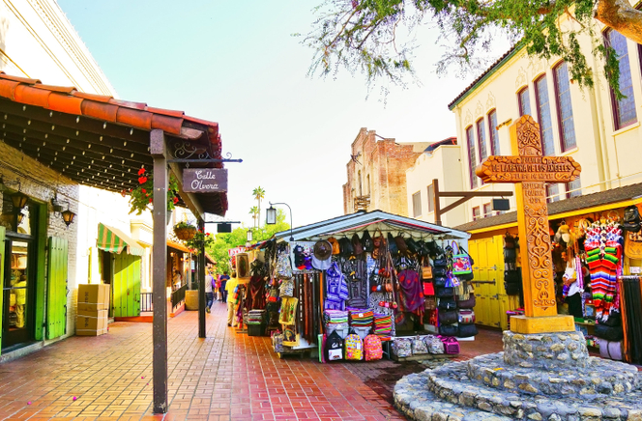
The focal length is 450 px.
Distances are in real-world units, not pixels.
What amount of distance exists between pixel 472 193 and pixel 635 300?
221 inches

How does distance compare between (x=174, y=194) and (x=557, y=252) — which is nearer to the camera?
(x=174, y=194)

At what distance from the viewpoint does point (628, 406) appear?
442 cm

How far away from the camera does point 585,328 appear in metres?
9.08

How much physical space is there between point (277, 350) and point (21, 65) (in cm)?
764

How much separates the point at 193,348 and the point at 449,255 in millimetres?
5677

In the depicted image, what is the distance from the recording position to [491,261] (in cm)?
1202

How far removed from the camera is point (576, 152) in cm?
1354

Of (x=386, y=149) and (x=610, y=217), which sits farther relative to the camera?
(x=386, y=149)

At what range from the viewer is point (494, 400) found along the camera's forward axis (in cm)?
465

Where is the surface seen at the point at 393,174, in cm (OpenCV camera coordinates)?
(494, -248, 3123)

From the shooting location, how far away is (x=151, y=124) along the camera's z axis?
16.7 feet

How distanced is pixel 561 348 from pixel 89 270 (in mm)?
11576

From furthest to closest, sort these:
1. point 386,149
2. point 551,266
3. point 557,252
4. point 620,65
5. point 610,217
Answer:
1. point 386,149
2. point 620,65
3. point 557,252
4. point 610,217
5. point 551,266

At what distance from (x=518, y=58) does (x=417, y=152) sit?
1631 centimetres

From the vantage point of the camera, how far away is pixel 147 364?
7.56 metres

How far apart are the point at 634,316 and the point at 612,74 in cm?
427

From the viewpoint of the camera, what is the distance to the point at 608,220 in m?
8.37

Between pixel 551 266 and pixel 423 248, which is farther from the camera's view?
pixel 423 248

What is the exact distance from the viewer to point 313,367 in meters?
7.58

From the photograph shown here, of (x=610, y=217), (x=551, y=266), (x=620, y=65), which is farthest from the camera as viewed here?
(x=620, y=65)

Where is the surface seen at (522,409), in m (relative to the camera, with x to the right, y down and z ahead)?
(1.97, 1.97, 4.52)

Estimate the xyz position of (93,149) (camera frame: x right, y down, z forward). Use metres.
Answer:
(-3.72, -1.00, 7.03)
